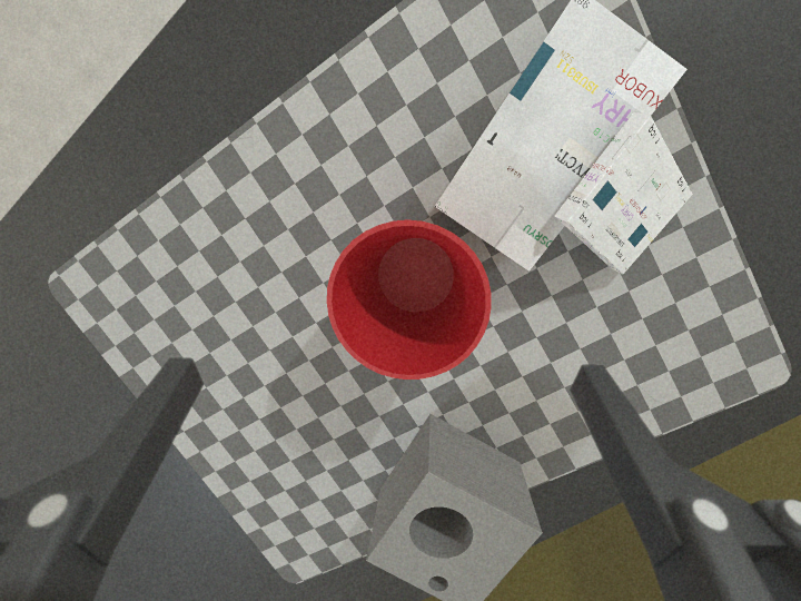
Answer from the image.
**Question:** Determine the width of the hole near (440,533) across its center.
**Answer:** 45 mm.

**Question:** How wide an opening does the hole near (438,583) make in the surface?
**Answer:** 15 mm.

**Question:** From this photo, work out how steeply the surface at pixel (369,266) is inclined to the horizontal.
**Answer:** 81°.

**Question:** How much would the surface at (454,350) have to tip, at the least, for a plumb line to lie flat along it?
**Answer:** 9°.

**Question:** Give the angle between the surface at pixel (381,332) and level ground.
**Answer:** 81°.

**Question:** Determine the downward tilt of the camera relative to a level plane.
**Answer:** 74°.

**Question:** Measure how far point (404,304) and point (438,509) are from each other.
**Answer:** 175 mm.

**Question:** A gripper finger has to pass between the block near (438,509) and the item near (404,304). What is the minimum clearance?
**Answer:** 78 mm.

